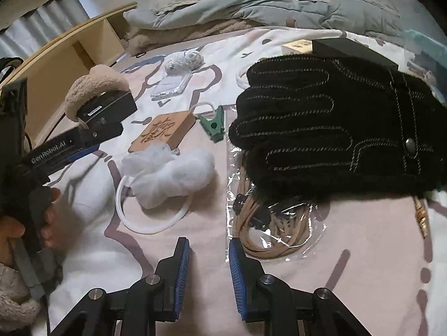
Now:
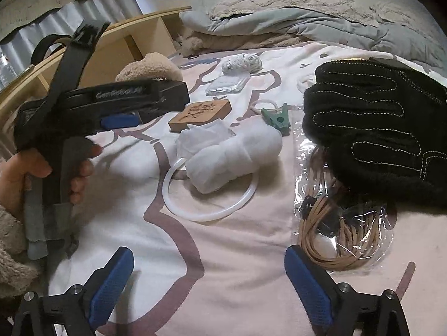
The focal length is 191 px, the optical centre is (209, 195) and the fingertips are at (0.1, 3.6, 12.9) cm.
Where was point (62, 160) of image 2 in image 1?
[31, 212]
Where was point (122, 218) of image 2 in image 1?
[90, 239]
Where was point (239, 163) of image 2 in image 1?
[170, 190]
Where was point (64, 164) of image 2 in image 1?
[34, 216]
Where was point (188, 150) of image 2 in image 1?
[131, 174]
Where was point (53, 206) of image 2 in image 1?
[37, 254]
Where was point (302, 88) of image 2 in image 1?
[240, 84]
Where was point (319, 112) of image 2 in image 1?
[243, 122]
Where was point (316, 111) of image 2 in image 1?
[241, 120]
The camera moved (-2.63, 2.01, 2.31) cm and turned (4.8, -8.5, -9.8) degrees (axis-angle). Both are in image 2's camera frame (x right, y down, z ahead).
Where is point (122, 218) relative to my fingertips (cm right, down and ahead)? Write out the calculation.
Same point in image 1: (90, 239)
Lens distortion: too large to triangulate
Depth ≈ 15.6 cm
Right of the camera ≈ -7.8 cm
Down from the camera ≈ 2.1 cm
Offset = (right, down, depth) − fingertips = (-7.8, 2.1, 15.6) − (0.1, 3.6, 12.9) = (-7.9, -1.5, 2.7) cm
Between the fingers? no
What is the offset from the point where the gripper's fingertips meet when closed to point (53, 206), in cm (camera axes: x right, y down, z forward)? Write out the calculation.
Same point in image 1: (37, 254)
Lens distortion: too large to triangulate
Depth ≈ 12.4 cm
Right of the camera ≈ -13.6 cm
Down from the camera ≈ 0.9 cm
Offset = (right, down, depth) − fingertips = (-13.6, 0.9, 12.4) − (0.1, 3.6, 12.9) = (-13.7, -2.7, -0.5) cm
Between the fingers? no
